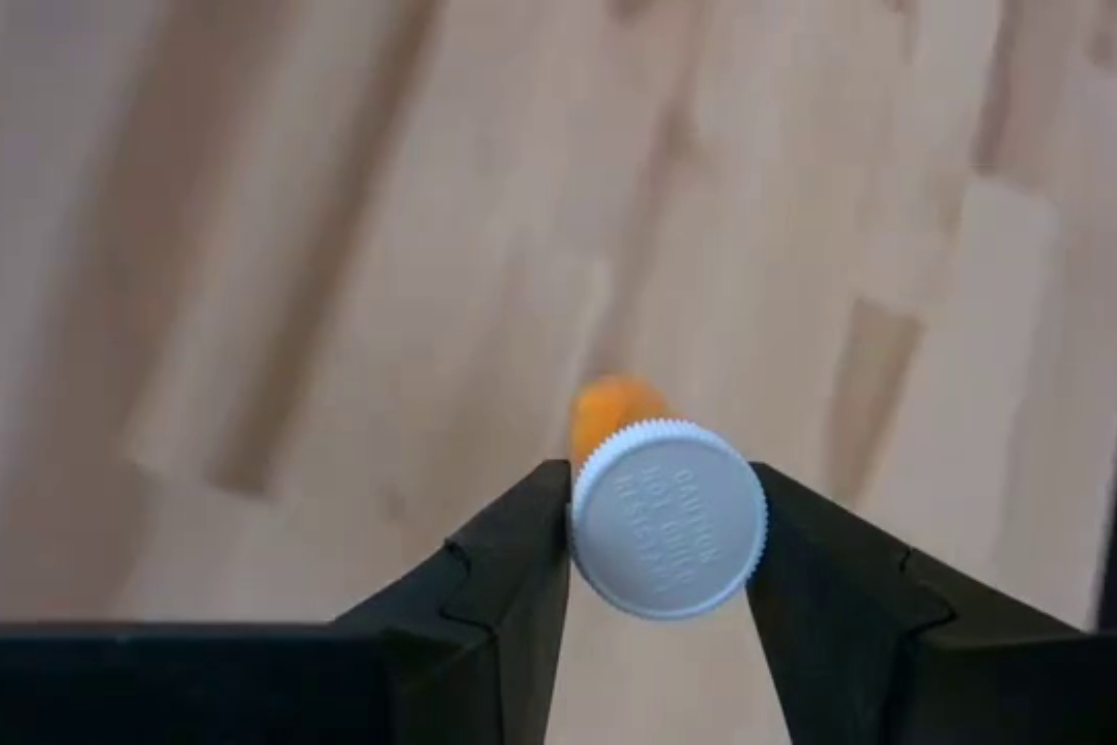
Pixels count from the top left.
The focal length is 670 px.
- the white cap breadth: 2.6 cm
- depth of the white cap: 8.9 cm
